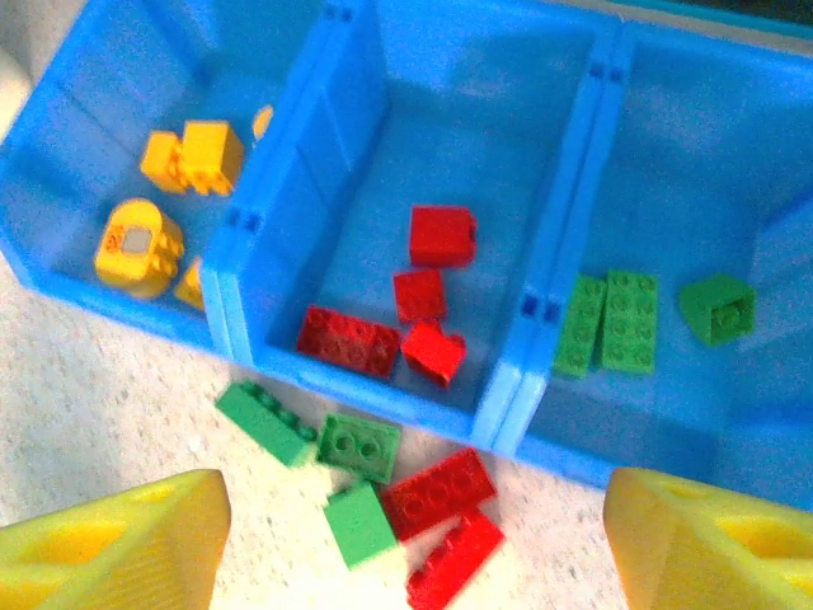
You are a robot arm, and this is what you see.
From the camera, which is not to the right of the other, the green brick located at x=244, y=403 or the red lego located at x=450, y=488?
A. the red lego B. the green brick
B. the green brick
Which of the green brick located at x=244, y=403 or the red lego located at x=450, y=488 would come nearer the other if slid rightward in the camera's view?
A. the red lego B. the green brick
B. the green brick
